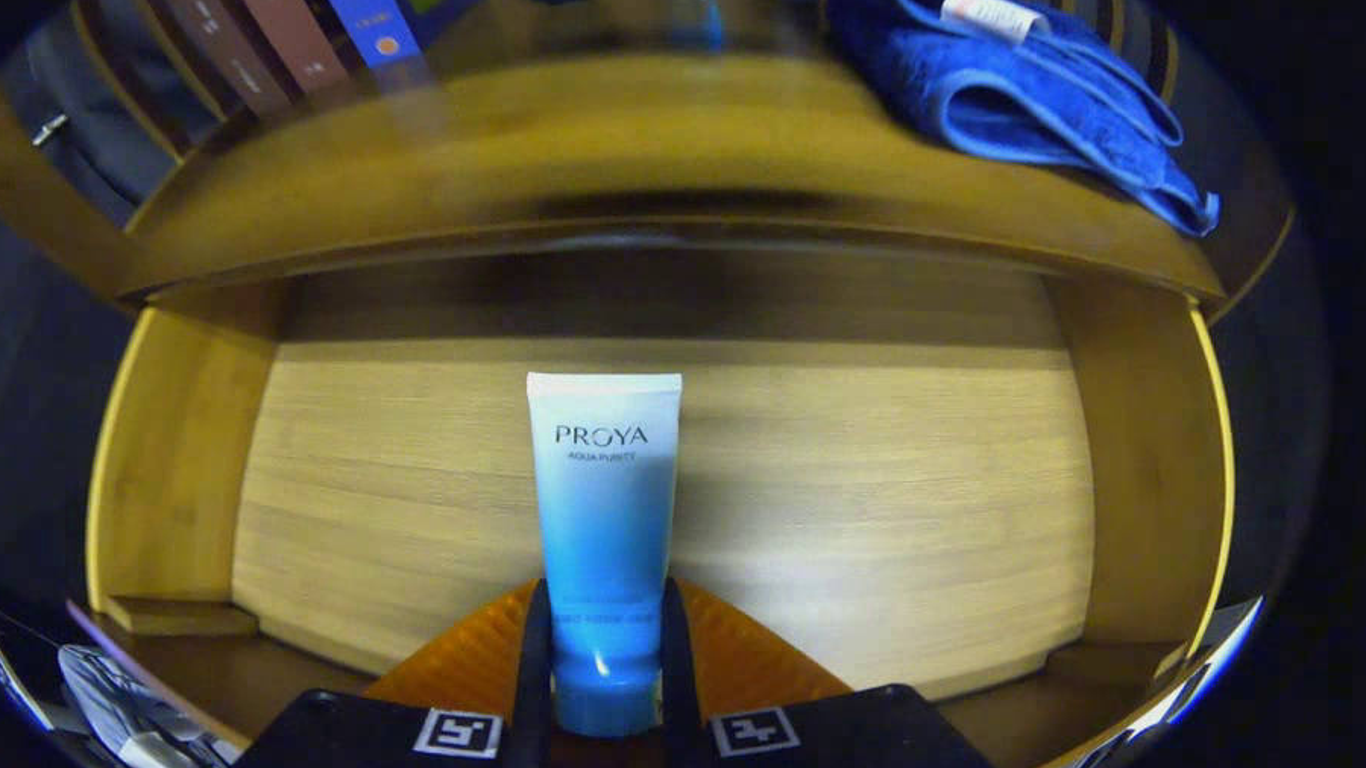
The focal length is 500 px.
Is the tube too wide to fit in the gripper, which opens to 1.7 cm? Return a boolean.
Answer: True
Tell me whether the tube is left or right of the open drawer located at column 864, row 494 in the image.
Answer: Left.
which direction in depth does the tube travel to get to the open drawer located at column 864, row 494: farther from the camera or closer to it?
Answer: Farther.
